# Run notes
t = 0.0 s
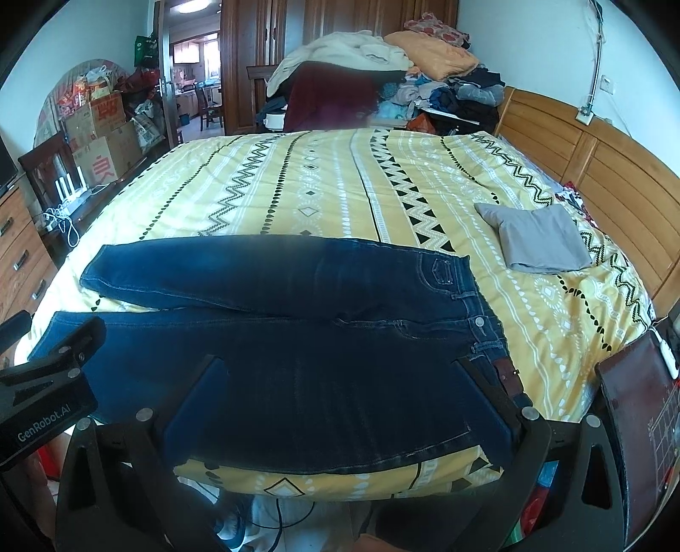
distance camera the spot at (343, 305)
15.2 inches

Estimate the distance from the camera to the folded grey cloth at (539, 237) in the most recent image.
23.5 inches

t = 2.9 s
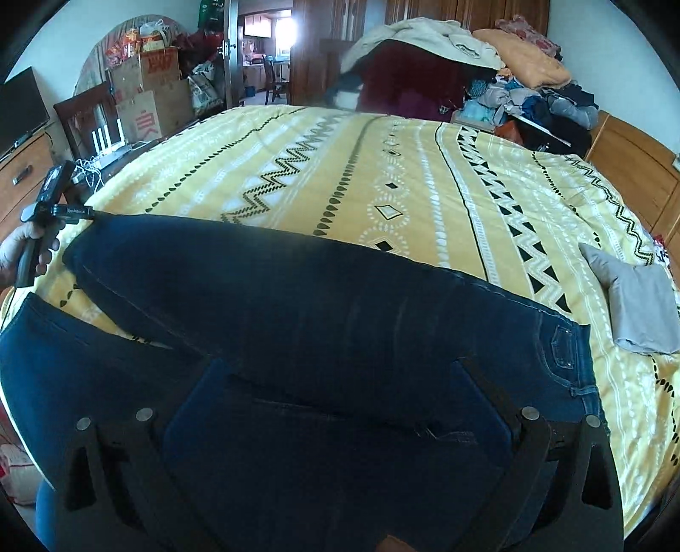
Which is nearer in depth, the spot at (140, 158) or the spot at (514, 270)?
the spot at (514, 270)

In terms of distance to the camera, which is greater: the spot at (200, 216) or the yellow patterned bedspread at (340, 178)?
the yellow patterned bedspread at (340, 178)

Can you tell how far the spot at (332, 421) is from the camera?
7.4 inches

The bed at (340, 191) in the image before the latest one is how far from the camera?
28.8 inches

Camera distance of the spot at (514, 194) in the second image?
22.4 inches

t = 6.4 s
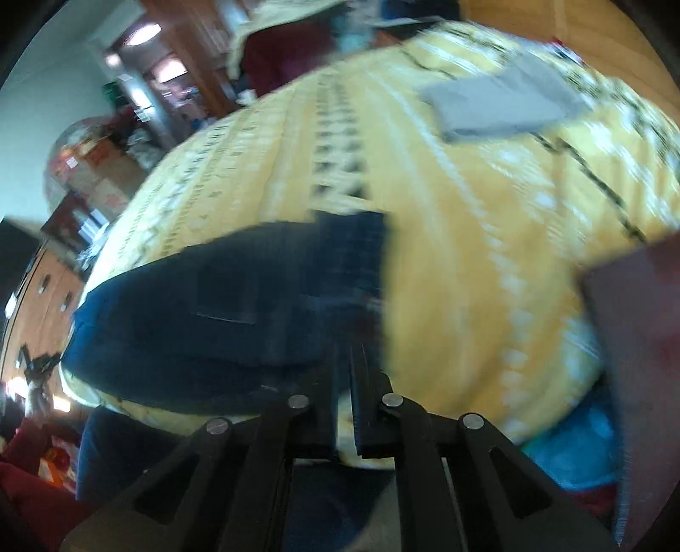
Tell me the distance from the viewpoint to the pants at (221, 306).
11.7 inches

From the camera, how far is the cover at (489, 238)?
9.6 inches

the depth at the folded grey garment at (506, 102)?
13.4 inches

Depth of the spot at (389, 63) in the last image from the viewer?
31.0 inches

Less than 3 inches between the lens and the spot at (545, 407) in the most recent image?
nope

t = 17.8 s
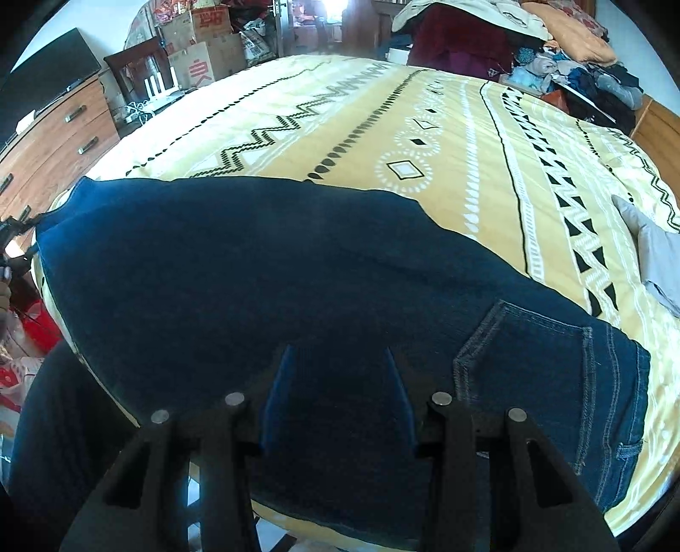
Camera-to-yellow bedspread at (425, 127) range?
15.7 inches

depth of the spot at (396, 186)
11.0 inches

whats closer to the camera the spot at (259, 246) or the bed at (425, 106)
the spot at (259, 246)

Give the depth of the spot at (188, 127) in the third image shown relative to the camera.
76.4 inches

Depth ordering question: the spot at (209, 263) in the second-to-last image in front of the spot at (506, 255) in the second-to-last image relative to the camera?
nope

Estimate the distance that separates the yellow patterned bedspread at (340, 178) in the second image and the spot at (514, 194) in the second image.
19.2 inches

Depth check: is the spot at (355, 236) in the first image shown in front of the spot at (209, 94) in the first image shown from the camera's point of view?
yep

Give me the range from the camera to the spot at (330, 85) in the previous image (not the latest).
33.0 inches

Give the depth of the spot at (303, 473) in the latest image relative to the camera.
4.0 inches

